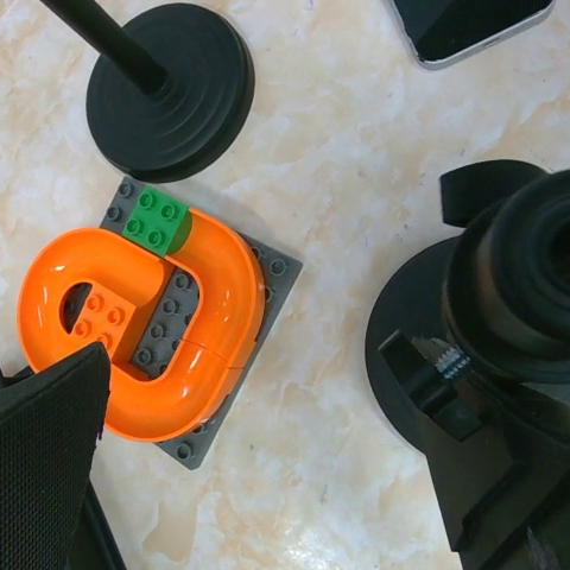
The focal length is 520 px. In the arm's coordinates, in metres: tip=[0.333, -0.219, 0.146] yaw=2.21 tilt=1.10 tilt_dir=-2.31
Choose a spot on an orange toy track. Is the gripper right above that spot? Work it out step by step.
Orange toy track: pixel (157, 409)
Spot straight below the gripper: (352, 368)
Error right in the picture ≈ -0.099 m
Error up in the picture ≈ -0.021 m
Picture right, in the arm's axes = (cos(yaw), sin(yaw)) = (cos(2.21), sin(2.21)) = (-0.597, 0.803)
Picture up, in the arm's axes = (-sin(yaw), cos(yaw)) = (-0.803, -0.597)
Move = error right × picture right + error up × picture up = -0.099 × (-0.597, 0.803) + (-0.021) × (-0.803, -0.597) = (0.076, -0.067) m
New position = tip + move = (0.333, -0.219) + (0.076, -0.067) = (0.409, -0.286) m
Length of the move = √(0.076² + (-0.067)²) = 0.101 m
Lined up (within 0.02 m)? 0.101 ≥ 0.02, so no
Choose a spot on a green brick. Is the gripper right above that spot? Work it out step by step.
Green brick: pixel (157, 228)
Spot straight below the gripper: (352, 368)
Error right in the picture ≈ -0.098 m
Error up in the picture ≈ 0.076 m
Picture right, in the arm's axes = (cos(yaw), sin(yaw)) = (cos(2.21), sin(2.21)) = (-0.597, 0.803)
Picture up, in the arm's axes = (-sin(yaw), cos(yaw)) = (-0.803, -0.597)
Move = error right × picture right + error up × picture up = -0.098 × (-0.597, 0.803) + 0.076 × (-0.803, -0.597) = (-0.003, -0.124) m
New position = tip + move = (0.333, -0.219) + (-0.003, -0.124) = (0.330, -0.343) m
Length of the move = √((-0.003)² + (-0.124)²) = 0.124 m
Lined up (within 0.02 m)? 0.124 ≥ 0.02, so no
